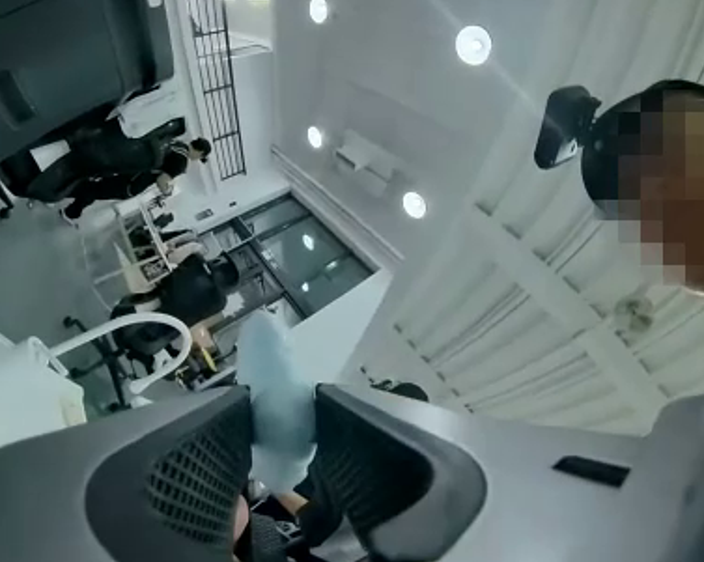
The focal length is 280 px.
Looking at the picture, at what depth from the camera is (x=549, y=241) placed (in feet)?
5.150

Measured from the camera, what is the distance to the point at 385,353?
3883 mm

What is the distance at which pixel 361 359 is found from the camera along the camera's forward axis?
169.79 inches

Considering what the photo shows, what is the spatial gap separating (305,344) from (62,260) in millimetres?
3823

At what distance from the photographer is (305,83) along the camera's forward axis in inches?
207.40

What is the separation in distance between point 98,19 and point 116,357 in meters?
1.850

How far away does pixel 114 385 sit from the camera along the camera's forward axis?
4.451 ft

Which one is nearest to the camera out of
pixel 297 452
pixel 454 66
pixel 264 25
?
pixel 297 452

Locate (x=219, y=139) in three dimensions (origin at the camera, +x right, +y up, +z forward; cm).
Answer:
(-299.0, 330.1, 549.4)

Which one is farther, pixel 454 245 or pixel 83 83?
pixel 454 245

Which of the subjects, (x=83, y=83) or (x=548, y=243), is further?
(x=548, y=243)

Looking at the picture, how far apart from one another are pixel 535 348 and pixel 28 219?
3.669 m

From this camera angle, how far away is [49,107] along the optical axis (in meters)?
0.271

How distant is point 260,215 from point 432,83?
476.4 centimetres

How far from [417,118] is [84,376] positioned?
5.334 meters

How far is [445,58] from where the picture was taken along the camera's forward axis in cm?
337.6

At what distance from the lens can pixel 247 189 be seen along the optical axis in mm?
6504

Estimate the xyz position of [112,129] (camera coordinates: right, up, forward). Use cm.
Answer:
(-93.9, 60.0, 76.5)

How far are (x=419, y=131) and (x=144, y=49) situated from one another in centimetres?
492.5

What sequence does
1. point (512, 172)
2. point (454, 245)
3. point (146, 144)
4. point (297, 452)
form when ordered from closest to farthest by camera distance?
1. point (297, 452)
2. point (146, 144)
3. point (512, 172)
4. point (454, 245)

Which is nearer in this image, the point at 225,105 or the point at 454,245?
the point at 454,245

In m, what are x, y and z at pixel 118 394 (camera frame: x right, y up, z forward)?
(-1.414, -0.782, 1.354)

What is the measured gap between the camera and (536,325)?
1.913 meters
